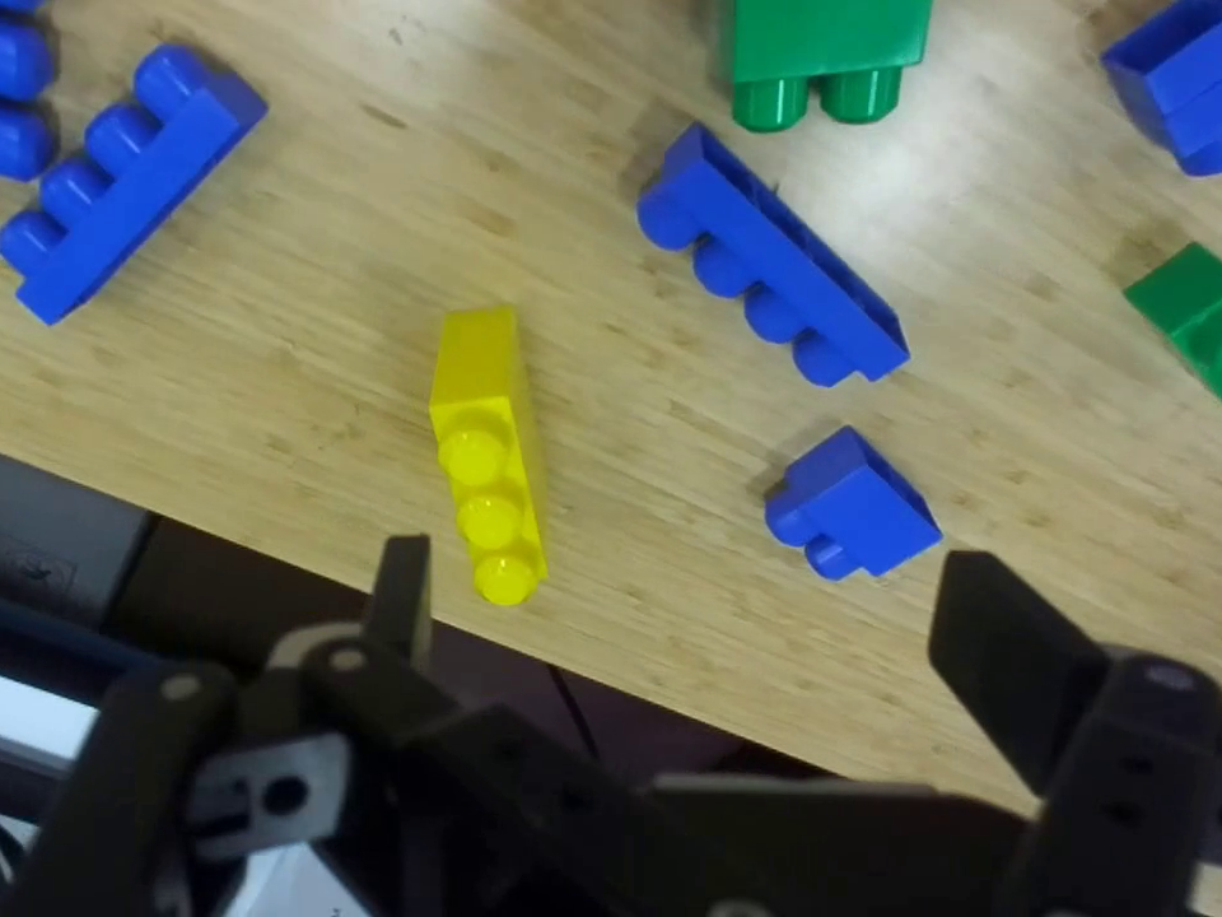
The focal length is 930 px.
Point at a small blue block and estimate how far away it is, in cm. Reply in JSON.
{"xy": [858, 510], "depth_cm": 42.9}
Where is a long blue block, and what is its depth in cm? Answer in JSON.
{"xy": [782, 263], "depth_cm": 35.4}
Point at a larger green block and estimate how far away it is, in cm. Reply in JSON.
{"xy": [826, 40], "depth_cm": 30.7}
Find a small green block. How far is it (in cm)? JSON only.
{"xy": [1208, 317], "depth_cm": 36.1}
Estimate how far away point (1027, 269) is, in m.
0.388
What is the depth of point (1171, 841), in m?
0.081
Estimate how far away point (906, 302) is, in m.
0.400
